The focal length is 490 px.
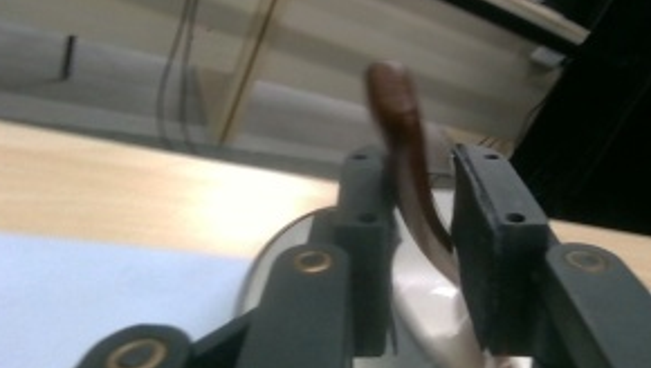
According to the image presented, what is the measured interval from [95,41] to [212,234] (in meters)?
1.114

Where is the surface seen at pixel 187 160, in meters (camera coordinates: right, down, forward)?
(-0.082, -0.015, 0.304)

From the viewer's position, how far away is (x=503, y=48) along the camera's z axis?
1.611 m

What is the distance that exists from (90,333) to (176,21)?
1.170 meters

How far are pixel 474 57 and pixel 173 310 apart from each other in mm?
1589

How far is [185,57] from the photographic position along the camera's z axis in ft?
4.230

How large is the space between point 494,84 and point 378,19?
572 mm

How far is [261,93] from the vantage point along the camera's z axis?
1.757 meters

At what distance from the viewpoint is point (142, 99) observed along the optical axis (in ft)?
4.906

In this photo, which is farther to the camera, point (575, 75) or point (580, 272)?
point (575, 75)

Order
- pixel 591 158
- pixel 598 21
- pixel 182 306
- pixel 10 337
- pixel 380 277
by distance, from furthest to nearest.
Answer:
pixel 591 158 → pixel 598 21 → pixel 182 306 → pixel 10 337 → pixel 380 277

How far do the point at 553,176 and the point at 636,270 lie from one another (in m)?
1.089

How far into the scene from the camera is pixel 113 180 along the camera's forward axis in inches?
10.48

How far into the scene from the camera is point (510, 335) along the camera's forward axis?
7.7 cm

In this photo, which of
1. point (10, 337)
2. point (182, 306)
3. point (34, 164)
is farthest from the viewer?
point (34, 164)

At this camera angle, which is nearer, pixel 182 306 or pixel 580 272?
pixel 580 272

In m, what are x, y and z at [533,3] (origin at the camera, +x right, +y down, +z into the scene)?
(0.778, -0.677, 1.717)

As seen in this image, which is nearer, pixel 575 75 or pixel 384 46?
pixel 575 75

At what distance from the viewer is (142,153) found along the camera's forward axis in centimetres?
29.3

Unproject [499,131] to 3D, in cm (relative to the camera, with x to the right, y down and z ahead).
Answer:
(69.6, -21.0, 187.8)

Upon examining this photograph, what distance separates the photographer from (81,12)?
45.07 inches

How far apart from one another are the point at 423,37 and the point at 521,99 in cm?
57.5

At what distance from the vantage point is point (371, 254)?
7.6 cm
